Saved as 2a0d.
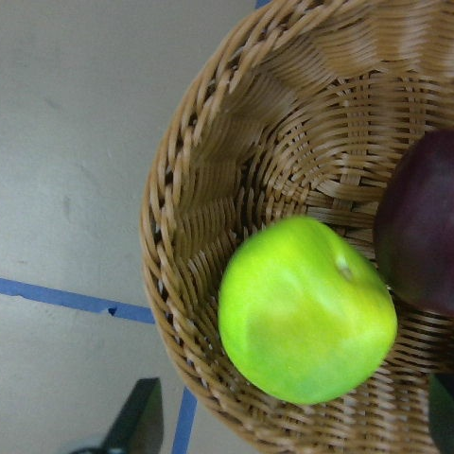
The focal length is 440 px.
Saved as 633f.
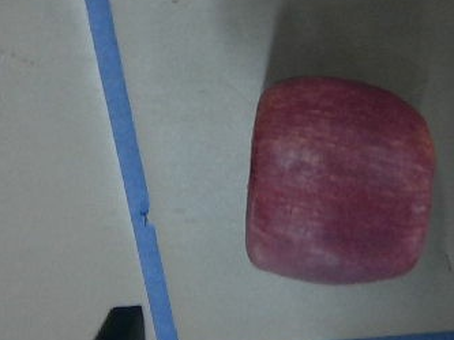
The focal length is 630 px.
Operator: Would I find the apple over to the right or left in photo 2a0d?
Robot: right
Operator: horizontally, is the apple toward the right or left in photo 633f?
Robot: right
